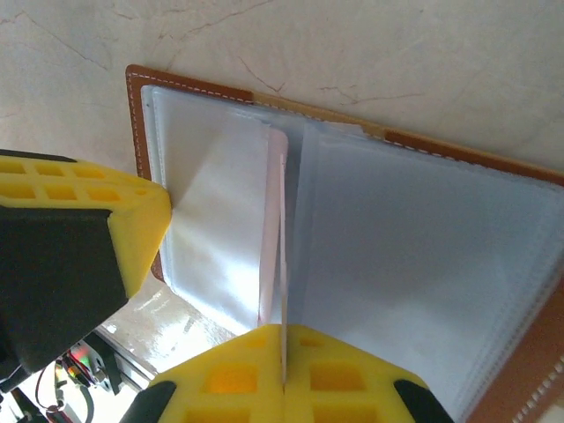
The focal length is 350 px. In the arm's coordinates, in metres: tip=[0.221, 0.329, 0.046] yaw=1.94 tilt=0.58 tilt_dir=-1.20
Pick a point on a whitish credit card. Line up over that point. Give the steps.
Whitish credit card: at (282, 221)
Going straight down, the gripper lands at: (328, 288)
Error right in the picture ≈ -0.017 m
Error up in the picture ≈ 0.020 m
Picture right, in the arm's axes = (cos(yaw), sin(yaw)) = (cos(1.94), sin(1.94)) = (-0.361, 0.933)
Picture up, in the arm's axes = (-sin(yaw), cos(yaw)) = (-0.933, -0.361)
Move = error right × picture right + error up × picture up = -0.017 × (-0.361, 0.933) + 0.020 × (-0.933, -0.361) = (-0.013, -0.023) m
Target = tip + move = (0.221, 0.329) + (-0.013, -0.023) = (0.208, 0.306) m
Distance to move = √((-0.013)² + (-0.023)²) = 0.026 m
Lined up to begin with (within 0.02 m)? 0.026 ≥ 0.02, so no
